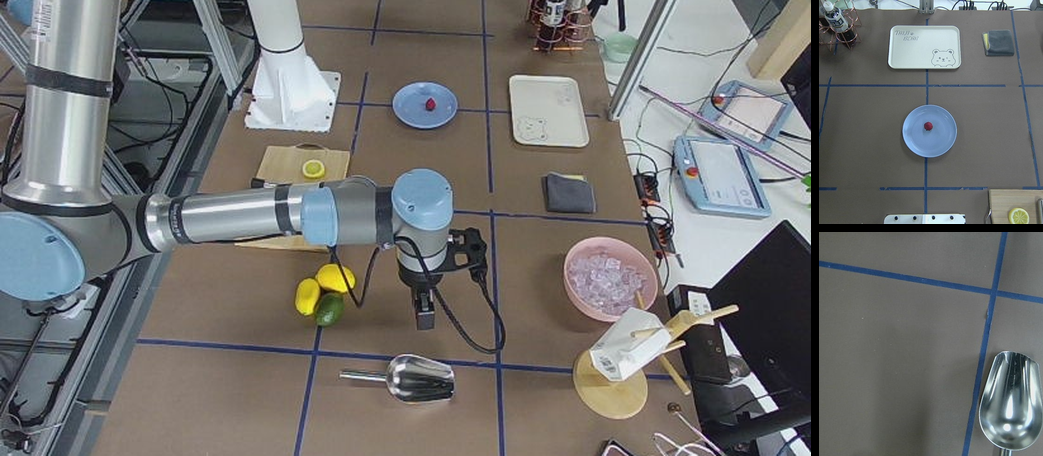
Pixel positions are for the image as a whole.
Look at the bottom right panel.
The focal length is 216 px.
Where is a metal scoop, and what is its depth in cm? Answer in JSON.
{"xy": [1010, 402], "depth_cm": 34.7}
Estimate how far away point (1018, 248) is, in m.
0.365
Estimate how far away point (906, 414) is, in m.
0.369
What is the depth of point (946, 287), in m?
0.368
